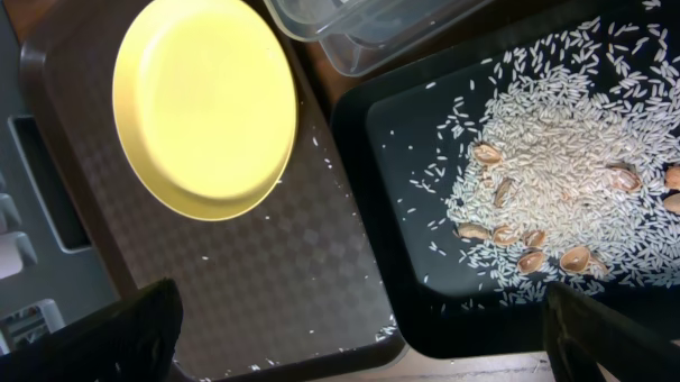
Aiming the tool tip at the black tray at (471, 315) without moving forward requires eight centimetres right and thirteen centimetres down.
The side of the gripper that the beige crumbs at (561, 169) is on is the right.
To be level with the black tray at (471, 315), the gripper must still advance thirteen centimetres.
Depth-wise, along the approach, the beige crumbs at (561, 169) lies in front of the fingers by fourteen centimetres.
